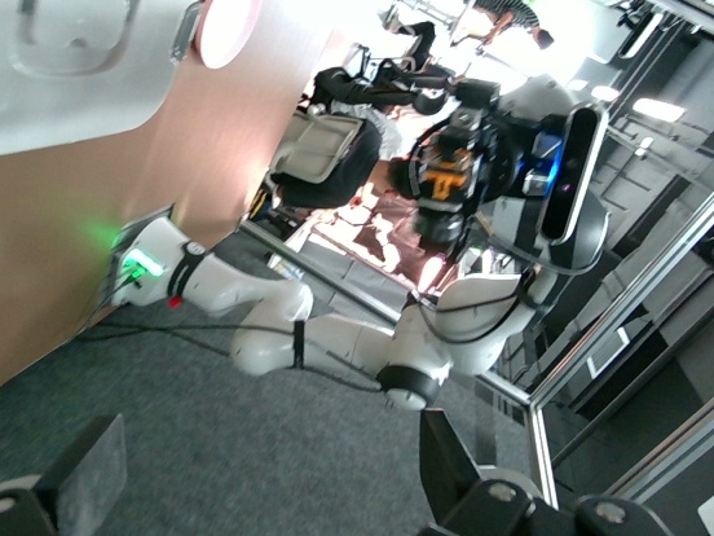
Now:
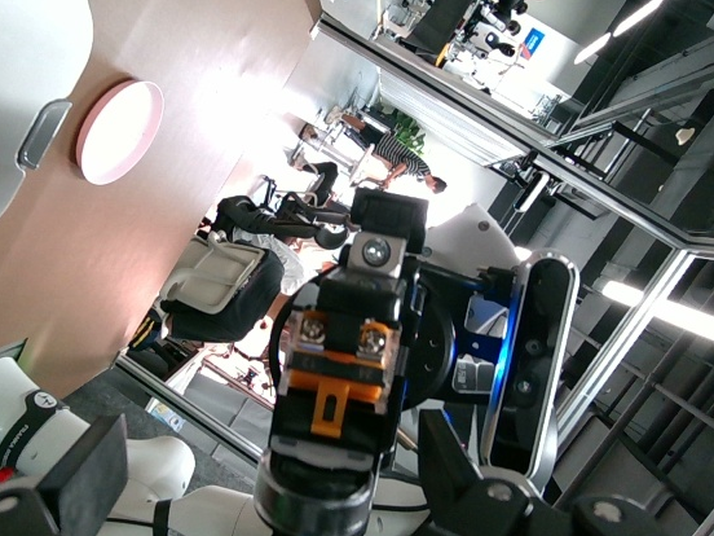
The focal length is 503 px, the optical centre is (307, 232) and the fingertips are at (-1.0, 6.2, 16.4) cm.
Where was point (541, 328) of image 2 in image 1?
[578, 151]
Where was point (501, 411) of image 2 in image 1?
[549, 202]
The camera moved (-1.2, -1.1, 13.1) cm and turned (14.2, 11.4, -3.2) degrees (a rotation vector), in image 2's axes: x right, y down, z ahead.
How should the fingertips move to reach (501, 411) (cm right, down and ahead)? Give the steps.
Same point in image 1: (549, 202)
Lens distortion: small
Without the rotation = (549, 202) rotated by (-14.2, -11.4, 3.2) degrees = (436, 336)
Shift in y = 336 - 411 = -75 px
Pixels from centre = 336 - 232 = 104 px
Depth = (focal length × move down - pixels from centre × move ahead) / shift = (503 × (-1.1) - 104 × 13.1) / (-75) = (-553.3 - 1362.4) / (-75) = -1915.7 / (-75) = 25.5 cm
Right of the camera = (x - centre x) × depth / focal length = (501 - 307) × 25.5 / 503 = 9.8 cm
Down from the camera = (y - centre y) × depth / focal length = (411 - 232) × 25.5 / 503 = 9.1 cm
Offset = (right, down, depth) - fingertips = (9.8, 9.1, 25.5) - (-1.0, 6.2, 16.4) = (10.8, 2.9, 9.1) cm
If I closed now, would that point be between the fingertips? no
